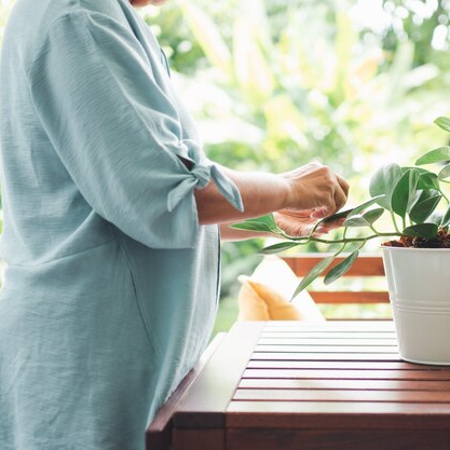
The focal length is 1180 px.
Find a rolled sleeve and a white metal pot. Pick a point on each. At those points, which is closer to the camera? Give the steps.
Rolled sleeve: pixel (121, 131), depth ≈ 143.4 cm
White metal pot: pixel (446, 302), depth ≈ 160.5 cm
Depths: 143.4 < 160.5
Closer to the camera: rolled sleeve
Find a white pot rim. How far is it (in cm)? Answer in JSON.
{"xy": [444, 249], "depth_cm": 158.4}
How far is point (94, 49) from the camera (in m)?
1.452
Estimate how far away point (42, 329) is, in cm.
151.3
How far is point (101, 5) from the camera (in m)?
1.491
